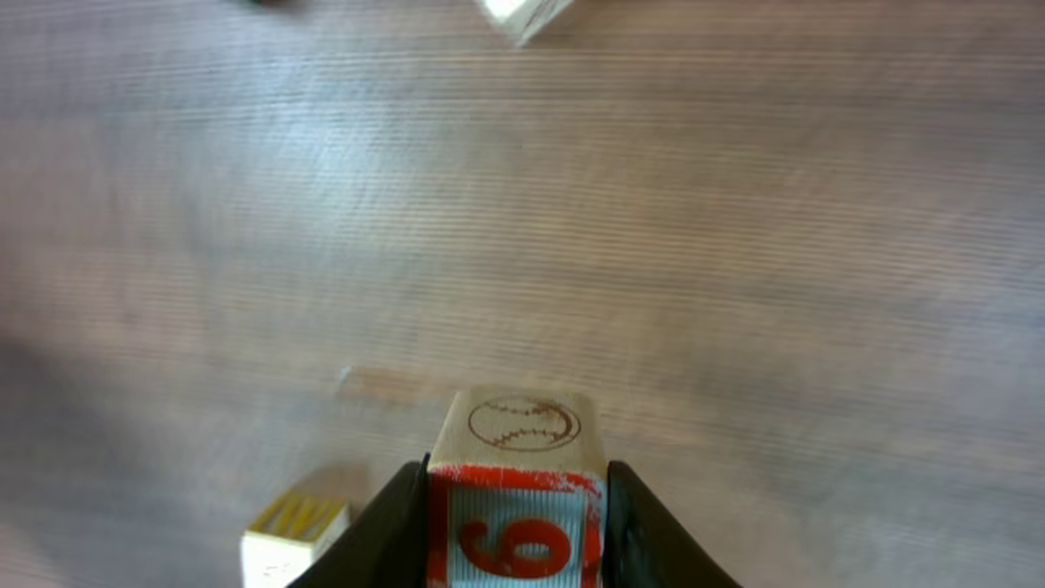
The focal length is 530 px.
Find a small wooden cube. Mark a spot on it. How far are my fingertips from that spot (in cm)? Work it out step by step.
Where the fingertips would meet: at (516, 487), depth ≈ 9.5 cm
Small wooden cube: at (516, 463), depth ≈ 8.4 cm
Forward = object depth − fingertip depth = 8.4 − 9.5 = -1.1 cm
Right of the fingertips ≈ 0.0 cm
Down from the fingertips ≈ -0.8 cm
Straight-line distance = √(forward² + right² + down²) = √((-1.1)² + 0.0² + (-0.8)²) = 1.4 cm
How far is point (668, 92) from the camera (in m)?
0.167
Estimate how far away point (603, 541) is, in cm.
8.4
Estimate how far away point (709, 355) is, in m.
0.181
